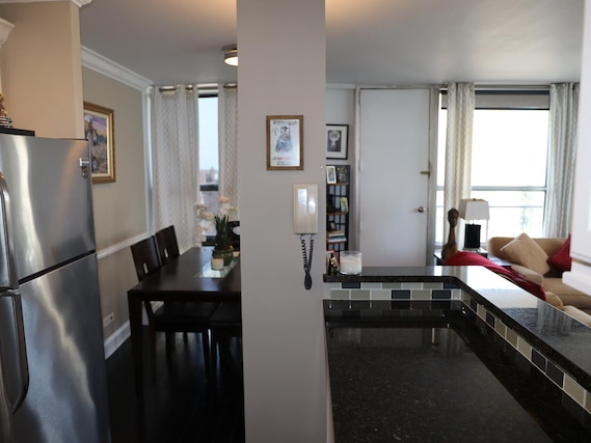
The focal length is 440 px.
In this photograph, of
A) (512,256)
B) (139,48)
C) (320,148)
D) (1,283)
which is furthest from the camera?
(512,256)

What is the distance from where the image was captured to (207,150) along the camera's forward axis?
470 cm

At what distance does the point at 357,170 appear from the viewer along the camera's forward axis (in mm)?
4915

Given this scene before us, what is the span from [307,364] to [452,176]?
3488 millimetres

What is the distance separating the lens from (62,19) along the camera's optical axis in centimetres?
217

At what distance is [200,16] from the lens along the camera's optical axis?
2.55 m

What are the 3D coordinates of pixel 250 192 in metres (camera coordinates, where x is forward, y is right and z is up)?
(1.95, -0.20, 0.13)

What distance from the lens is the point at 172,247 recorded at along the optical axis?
393cm

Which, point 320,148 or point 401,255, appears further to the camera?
point 401,255

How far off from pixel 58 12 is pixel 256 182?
134cm

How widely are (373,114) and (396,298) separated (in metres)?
3.34

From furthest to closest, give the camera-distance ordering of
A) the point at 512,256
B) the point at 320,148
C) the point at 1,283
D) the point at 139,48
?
the point at 512,256 → the point at 139,48 → the point at 320,148 → the point at 1,283

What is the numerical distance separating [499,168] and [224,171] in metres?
3.07

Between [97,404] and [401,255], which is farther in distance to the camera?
[401,255]

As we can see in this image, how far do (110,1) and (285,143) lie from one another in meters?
1.32

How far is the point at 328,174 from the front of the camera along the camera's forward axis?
485cm

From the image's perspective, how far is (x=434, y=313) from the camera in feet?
5.82

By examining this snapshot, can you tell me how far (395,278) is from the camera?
186 cm

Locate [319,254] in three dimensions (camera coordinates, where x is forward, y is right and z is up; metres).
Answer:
(1.97, 0.11, -0.15)

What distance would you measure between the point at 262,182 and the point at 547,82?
4190 mm

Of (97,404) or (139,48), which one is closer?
(97,404)

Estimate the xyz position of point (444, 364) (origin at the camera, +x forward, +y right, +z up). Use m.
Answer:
(1.34, 0.44, -0.43)

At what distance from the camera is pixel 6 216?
59.1 inches
